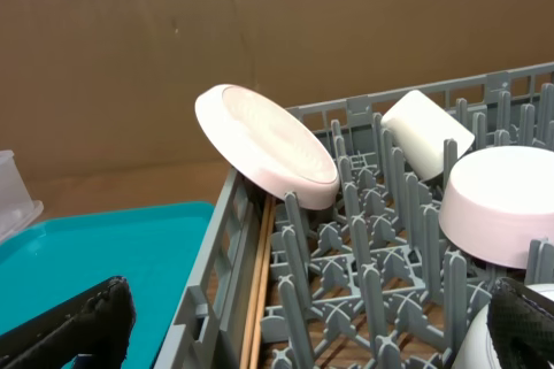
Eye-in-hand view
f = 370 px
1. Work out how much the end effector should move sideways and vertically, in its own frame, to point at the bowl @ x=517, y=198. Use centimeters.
Right: 14.6 centimeters, then down: 6.2 centimeters.
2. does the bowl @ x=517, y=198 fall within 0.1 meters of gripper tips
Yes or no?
No.
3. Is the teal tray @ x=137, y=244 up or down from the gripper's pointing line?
Down.
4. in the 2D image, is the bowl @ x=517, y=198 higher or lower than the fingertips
Higher.
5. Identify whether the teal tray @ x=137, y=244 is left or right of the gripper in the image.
Left.
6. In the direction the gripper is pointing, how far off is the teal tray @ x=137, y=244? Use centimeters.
Approx. 29.8 centimeters.
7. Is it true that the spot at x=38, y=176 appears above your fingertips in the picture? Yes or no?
Yes.
